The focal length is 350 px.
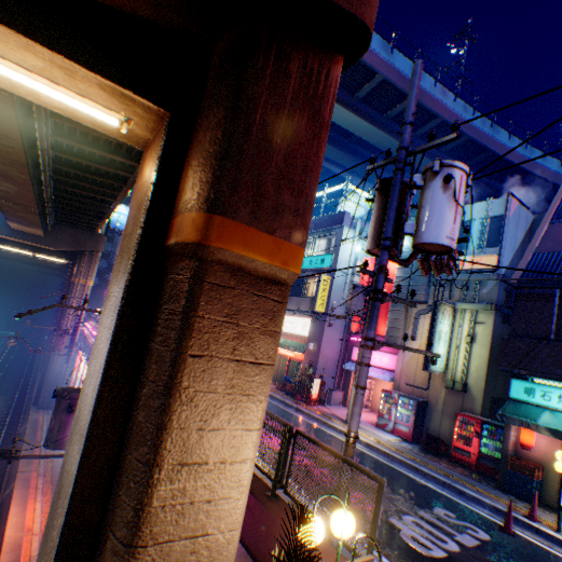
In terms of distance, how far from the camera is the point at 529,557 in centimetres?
769

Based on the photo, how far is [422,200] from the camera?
6.53m

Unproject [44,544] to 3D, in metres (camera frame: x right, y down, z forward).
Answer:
(-3.13, 3.52, 4.66)

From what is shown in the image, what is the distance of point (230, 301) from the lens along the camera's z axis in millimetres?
4003

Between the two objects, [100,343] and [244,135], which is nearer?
[244,135]

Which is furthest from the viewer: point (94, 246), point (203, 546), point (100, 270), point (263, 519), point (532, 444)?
point (100, 270)

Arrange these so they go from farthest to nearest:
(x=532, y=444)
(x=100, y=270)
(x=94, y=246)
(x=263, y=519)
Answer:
(x=100, y=270), (x=94, y=246), (x=532, y=444), (x=263, y=519)

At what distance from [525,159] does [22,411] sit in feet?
175

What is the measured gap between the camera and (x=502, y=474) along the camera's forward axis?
11.7 meters

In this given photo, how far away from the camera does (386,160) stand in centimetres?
750

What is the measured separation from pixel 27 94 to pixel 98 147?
9.82 meters

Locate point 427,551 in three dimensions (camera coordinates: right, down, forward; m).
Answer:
(3.33, 6.15, 7.27)

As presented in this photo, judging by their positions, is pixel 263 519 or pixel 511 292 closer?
pixel 263 519

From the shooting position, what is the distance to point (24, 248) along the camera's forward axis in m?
30.1

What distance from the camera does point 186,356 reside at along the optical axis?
3.73 meters

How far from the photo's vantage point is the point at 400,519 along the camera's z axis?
8570 mm

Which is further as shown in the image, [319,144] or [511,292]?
[511,292]

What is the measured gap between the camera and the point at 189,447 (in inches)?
146

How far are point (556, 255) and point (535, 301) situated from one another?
6.93ft

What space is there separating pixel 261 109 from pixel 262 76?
0.38 m

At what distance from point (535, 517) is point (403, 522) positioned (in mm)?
4532

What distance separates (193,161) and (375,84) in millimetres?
28584

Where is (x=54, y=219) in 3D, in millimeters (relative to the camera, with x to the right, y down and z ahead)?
(-16829, -4495, 27524)
